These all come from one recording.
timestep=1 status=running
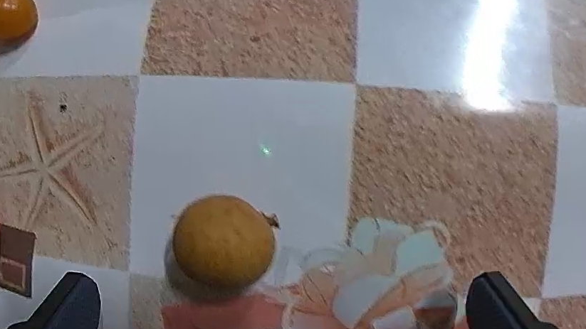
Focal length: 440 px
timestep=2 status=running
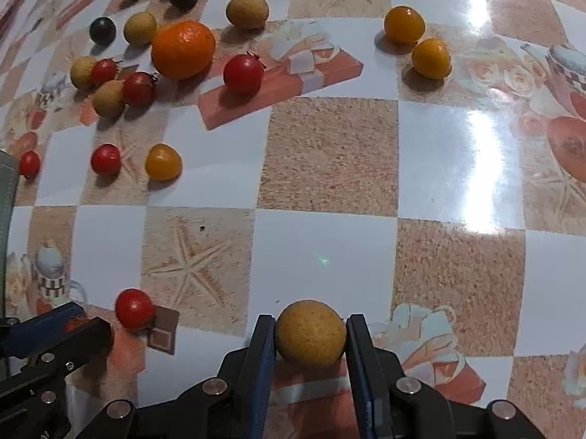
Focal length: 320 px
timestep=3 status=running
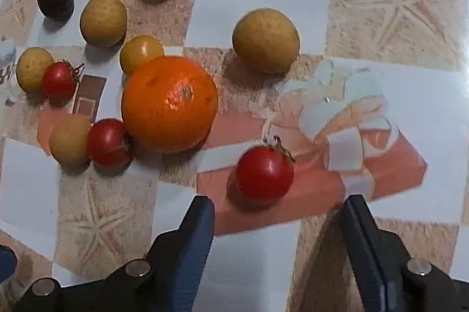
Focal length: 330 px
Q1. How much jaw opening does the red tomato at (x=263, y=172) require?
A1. 0.024 m

